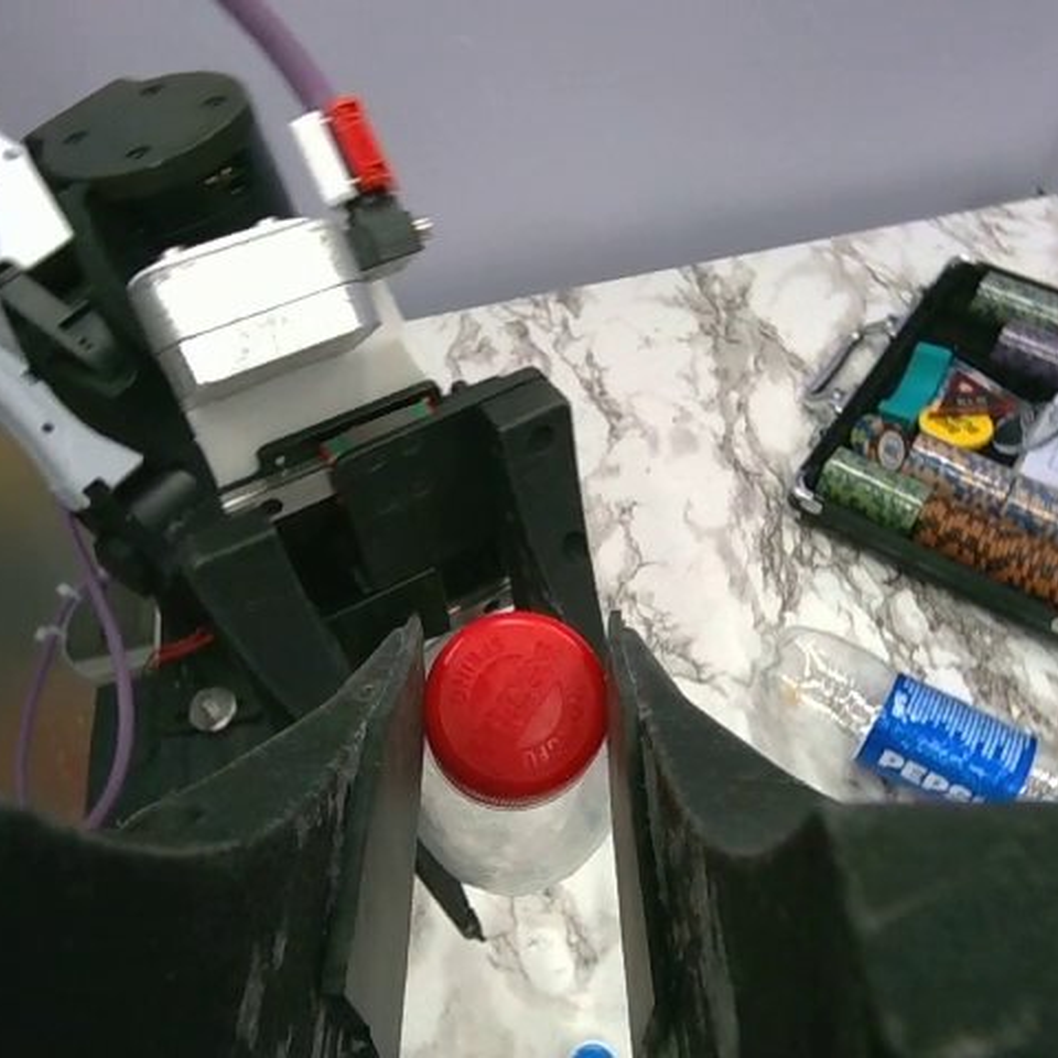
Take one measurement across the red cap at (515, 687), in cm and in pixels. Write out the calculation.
Actual span ~ 3.1 cm
Opposite edges: (515, 611), (515, 803)
Span in the image = 803 - 611 = 192 px
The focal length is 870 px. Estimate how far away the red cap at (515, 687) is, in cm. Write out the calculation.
Distance from the camera = focal length * actual span / span in the image = 870 * 3.1 / 192 = 14.0 cm
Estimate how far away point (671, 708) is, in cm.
10.4
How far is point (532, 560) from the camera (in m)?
0.233
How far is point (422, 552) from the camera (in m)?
0.241
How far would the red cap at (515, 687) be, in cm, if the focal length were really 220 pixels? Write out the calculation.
Distance from the camera = focal length * actual span / span in the image = 220 * 3.1 / 192 = 3.6 cm
